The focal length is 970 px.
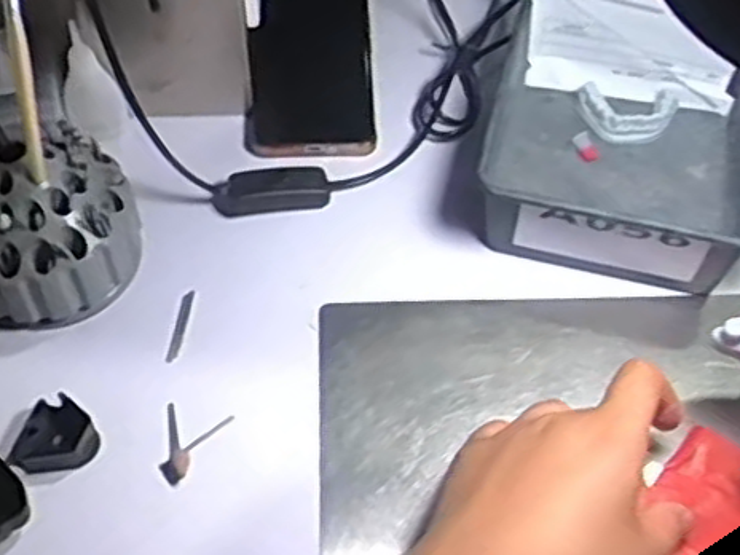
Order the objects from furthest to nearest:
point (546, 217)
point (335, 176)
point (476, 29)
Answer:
point (476, 29) → point (335, 176) → point (546, 217)

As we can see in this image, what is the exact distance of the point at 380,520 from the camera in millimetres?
470

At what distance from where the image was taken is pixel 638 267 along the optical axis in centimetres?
54.5

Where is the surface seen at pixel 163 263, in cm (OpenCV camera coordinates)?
(-11.7, -0.8, 54.9)

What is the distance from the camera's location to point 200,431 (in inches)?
19.53

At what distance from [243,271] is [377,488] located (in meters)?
0.152

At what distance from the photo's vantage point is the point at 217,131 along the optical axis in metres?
0.616

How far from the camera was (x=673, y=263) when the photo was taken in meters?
0.532

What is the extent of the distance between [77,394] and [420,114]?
0.276 m

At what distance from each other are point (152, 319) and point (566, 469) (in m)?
0.248

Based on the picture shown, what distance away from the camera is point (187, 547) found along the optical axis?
45.6 centimetres

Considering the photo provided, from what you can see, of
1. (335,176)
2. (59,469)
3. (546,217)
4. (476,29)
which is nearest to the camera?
(59,469)

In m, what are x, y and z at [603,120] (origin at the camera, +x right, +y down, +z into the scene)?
(0.149, -0.100, 0.620)

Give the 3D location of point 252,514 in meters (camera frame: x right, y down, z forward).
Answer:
(-0.056, 0.114, 0.468)

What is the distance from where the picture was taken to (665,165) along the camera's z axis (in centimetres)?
61.1

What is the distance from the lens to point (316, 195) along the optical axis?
580 millimetres

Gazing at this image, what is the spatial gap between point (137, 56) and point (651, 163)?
0.321 m

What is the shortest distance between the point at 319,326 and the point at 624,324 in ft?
0.559

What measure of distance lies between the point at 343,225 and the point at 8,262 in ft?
0.628

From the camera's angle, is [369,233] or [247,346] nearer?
[247,346]

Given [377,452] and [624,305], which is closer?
[377,452]

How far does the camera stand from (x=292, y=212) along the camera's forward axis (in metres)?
0.576

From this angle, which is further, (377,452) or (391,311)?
(391,311)
